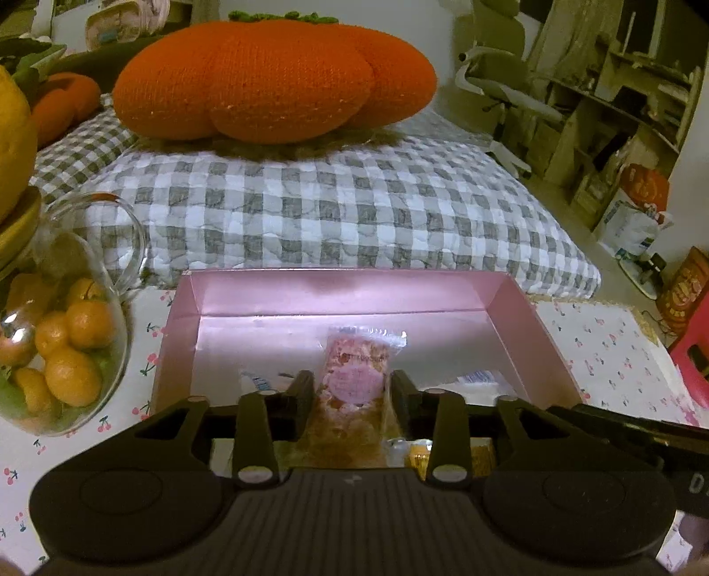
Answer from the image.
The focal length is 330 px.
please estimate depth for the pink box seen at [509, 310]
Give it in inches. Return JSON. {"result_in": 9.8}
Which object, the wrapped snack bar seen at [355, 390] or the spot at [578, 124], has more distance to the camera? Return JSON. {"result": "spot at [578, 124]"}
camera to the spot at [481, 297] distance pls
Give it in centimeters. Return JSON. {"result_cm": 26.8}
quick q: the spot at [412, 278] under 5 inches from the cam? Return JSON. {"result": false}
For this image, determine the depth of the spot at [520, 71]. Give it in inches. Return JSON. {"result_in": 53.7}
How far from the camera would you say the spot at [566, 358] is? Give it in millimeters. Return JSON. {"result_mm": 259}
